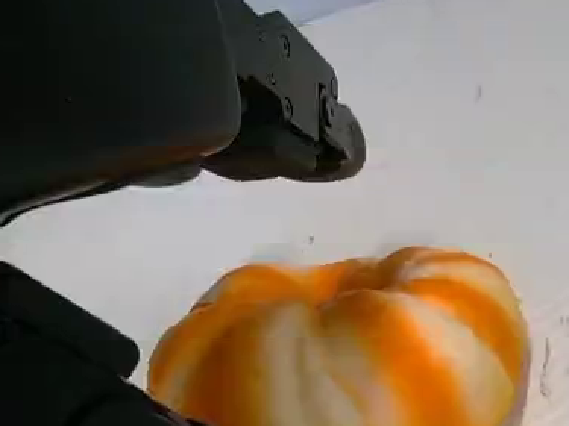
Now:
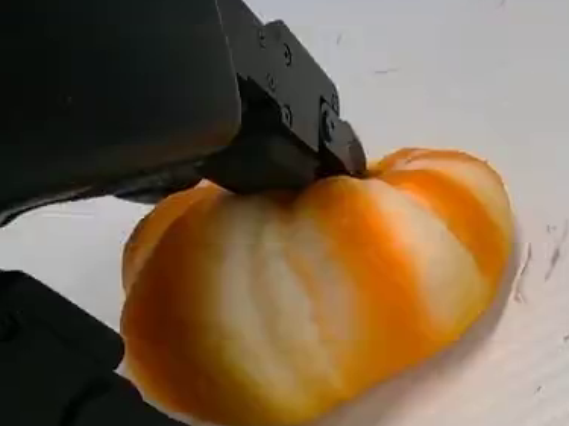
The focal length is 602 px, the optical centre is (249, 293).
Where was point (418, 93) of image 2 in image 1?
[414, 186]
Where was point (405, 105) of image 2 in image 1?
[404, 198]
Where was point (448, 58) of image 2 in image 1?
[438, 152]
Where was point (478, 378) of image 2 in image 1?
out of view
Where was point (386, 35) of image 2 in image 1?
[374, 129]
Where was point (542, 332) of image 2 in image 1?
out of view
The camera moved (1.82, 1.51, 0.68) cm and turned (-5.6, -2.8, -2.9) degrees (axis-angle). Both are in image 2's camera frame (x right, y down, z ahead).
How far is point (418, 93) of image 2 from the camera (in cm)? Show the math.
Same point in image 1: (414, 186)
Lens distortion: small
Without the rotation = (414, 186) rotated by (5.6, 2.8, 2.9) degrees = (457, 132)
Disparity in x = 457 − 418 = 39 px
Pixels from centre = 457 − 249 = 208 px
Depth = (focal length × move right − pixels from centre × move ahead) / disparity = (602 × 1.82 − 208 × 0.68) / 39 = (1095.64 − 141.44) / 39 = 954.2 / 39 = 24.5 cm
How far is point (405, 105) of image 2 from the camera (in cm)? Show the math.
Same point in image 1: (404, 198)
Lens distortion: small
Without the rotation = (404, 198) rotated by (5.6, 2.8, 2.9) degrees = (446, 144)
Disparity in x = 446 − 405 = 41 px
Pixels from centre = 446 − 249 = 197 px
Depth = (focal length × move right − pixels from centre × move ahead) / disparity = (602 × 1.82 − 197 × 0.68) / 41 = (1095.64 − 133.96) / 41 = 961.68 / 41 = 23.5 cm
